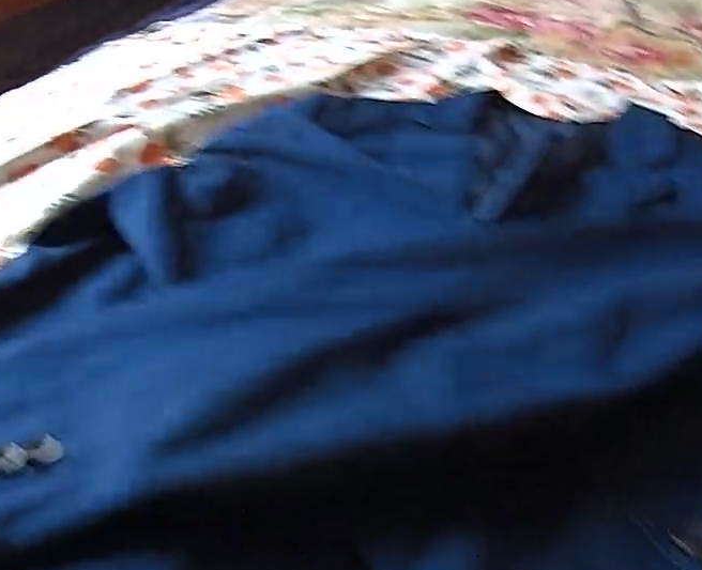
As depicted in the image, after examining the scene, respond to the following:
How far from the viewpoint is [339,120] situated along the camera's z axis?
0.498 m

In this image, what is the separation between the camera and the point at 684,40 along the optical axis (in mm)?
889

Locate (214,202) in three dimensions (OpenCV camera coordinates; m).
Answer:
(-0.077, -0.049, 0.370)

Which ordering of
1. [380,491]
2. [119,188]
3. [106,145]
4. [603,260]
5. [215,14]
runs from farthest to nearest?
[215,14] → [106,145] → [119,188] → [603,260] → [380,491]

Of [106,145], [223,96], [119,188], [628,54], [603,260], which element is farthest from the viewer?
[628,54]

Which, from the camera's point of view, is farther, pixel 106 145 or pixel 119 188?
pixel 106 145

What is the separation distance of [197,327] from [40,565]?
0.114m

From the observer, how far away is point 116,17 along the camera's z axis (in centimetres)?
157.1

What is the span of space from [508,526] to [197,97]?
20.00 inches

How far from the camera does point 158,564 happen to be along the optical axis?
0.156 meters

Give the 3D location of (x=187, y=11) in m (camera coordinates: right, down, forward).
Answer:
(-0.296, -0.501, 1.091)

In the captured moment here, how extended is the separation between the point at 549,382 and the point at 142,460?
130 millimetres

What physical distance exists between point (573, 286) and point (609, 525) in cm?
12.4

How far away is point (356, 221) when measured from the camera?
1.129 ft

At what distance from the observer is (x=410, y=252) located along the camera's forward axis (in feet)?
0.960

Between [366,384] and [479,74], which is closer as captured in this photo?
[366,384]

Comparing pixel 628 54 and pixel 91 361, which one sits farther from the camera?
pixel 628 54

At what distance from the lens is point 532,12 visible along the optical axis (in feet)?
3.294

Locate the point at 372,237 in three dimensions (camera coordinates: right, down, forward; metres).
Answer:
(0.010, -0.023, 0.328)

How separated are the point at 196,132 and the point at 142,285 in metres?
0.229

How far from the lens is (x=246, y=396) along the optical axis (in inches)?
8.13

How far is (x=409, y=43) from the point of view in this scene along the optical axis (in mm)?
739

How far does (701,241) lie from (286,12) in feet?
2.815
